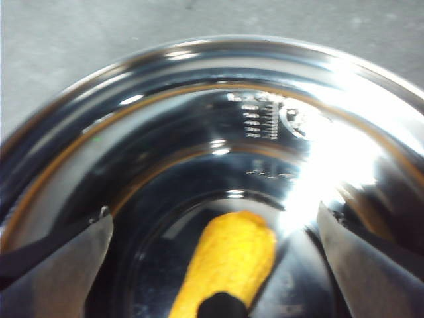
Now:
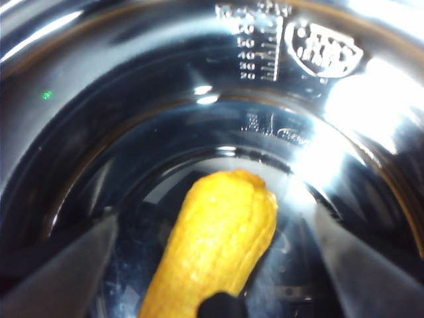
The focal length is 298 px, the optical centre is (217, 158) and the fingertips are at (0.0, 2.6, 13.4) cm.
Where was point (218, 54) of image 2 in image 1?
[230, 121]
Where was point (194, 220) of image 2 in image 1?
[209, 252]
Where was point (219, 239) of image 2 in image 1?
[229, 267]
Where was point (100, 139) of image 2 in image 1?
[131, 182]
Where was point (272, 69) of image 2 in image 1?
[270, 132]
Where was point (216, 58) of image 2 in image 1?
[228, 123]
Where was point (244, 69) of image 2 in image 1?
[249, 130]
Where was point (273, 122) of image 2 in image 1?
[274, 170]
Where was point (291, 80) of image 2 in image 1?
[286, 139]
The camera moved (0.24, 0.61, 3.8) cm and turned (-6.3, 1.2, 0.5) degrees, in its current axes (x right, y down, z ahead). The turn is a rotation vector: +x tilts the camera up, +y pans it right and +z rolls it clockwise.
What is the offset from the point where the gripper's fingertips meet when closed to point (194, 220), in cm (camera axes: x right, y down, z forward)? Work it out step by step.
Same point in image 1: (209, 252)
Lens distortion: small
With the camera's turn undone = (209, 252) rotated by (6.3, -1.2, -0.5) degrees = (204, 217)
Shift in x = 204 − 194 = 10 px
Pixels from centre = 204 − 217 = -13 px
Depth = (focal length × move right − pixels from centre × move ahead) / shift = (298 × 0.24 − (-13) × 3.8) / 10 = (71.52 − (-49.4)) / 10 = 120.92 / 10 = 12.1 cm
Right of the camera = (x − centre x) × depth / focal length = (194 − 217) × 12.1 / 298 = -0.9 cm
Down from the camera = (y − centre y) × depth / focal length = (220 − 158) × 12.1 / 298 = 2.5 cm
Offset = (right, down, depth) − fingertips = (-0.9, 2.5, 12.1) − (0.0, 2.6, 13.4) = (-0.9, -0.1, -1.3) cm
Would the fingertips close on that exact spot? yes
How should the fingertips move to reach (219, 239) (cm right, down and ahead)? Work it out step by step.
Same point in image 1: (229, 267)
Lens distortion: small
With the camera's turn undone = (229, 267) rotated by (6.3, -1.2, -0.5) degrees = (223, 231)
Shift in y = 231 − 239 = -8 px, too small to triangulate
Depth ≈ 11.2 cm
Right of the camera = (x − centre x) × depth / focal length = (219 − 217) × 11.2 / 298 = 0.1 cm
Down from the camera = (y − centre y) × depth / focal length = (239 − 158) × 11.2 / 298 = 3.0 cm
Offset = (right, down, depth) − fingertips = (0.1, 3.0, 11.2) − (0.0, 2.6, 13.4) = (0.1, 0.4, -2.2) cm
Would the fingertips close on that exact spot? yes
